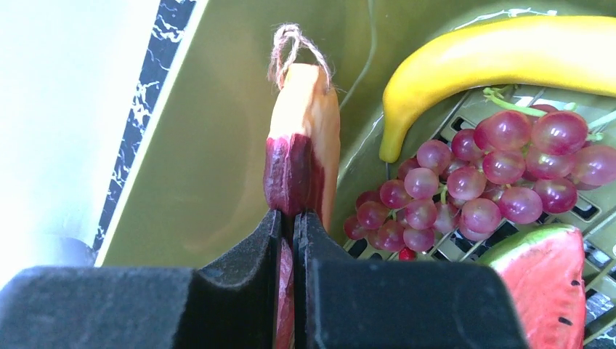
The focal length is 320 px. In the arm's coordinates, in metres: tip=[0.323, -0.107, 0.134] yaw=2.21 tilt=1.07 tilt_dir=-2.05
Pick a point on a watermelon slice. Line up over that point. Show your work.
Watermelon slice: pixel (535, 258)
Where the gripper would land: (361, 206)
Gap right in the picture ≈ 0.092 m
Gap up in the picture ≈ -0.021 m
Picture right, in the arm's axes = (cos(yaw), sin(yaw)) = (cos(2.21), sin(2.21)) = (-0.597, 0.803)
Picture up, in the arm's axes = (-sin(yaw), cos(yaw)) = (-0.803, -0.597)
Move = gap right × picture right + gap up × picture up = 0.092 × (-0.597, 0.803) + (-0.021) × (-0.803, -0.597) = (-0.038, 0.086) m
Goal = tip + move = (0.323, -0.107) + (-0.038, 0.086) = (0.285, -0.021) m
Length of the move = √((-0.038)² + 0.086²) = 0.094 m
Lined up already (within 0.02 m)? 0.094 ≥ 0.02, so no
